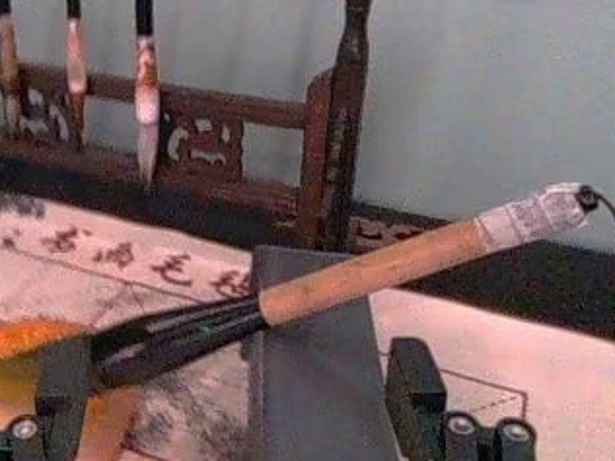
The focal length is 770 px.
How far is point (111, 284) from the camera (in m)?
0.414
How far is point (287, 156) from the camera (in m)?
0.518
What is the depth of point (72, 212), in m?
0.481
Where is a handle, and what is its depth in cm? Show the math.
Pixel: (553, 209)
Edges: (263, 313), (580, 200)
Apparent size = √((580 − 263)² + (313 − 200)²) = 337 px
Physical size ≈ 11.2 cm
Depth = focal length × physical size ÷ apparent size = 770 × 11.2 ÷ 337 = 25.6 cm
